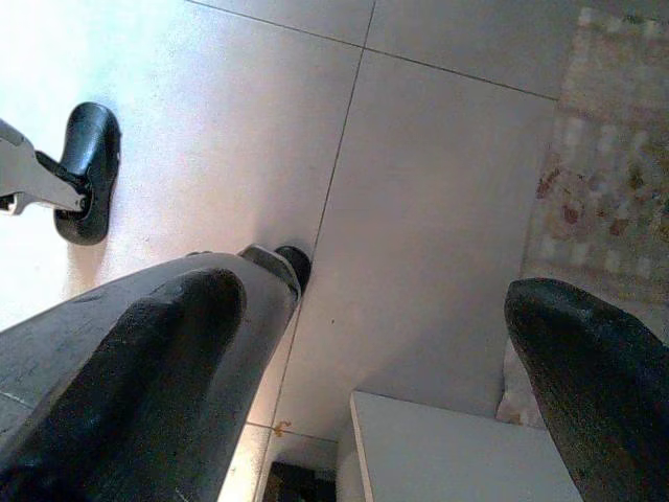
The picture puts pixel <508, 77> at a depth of 588 millimeters.
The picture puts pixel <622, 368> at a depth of 65 millimeters.
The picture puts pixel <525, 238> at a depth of 610 millimeters.
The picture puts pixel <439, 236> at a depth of 605 millimeters.
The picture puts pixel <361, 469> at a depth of 441 millimeters.
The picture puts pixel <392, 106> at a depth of 584 millimeters.
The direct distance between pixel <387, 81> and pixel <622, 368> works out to 572 millimeters.
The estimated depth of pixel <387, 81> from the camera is 580 millimeters.
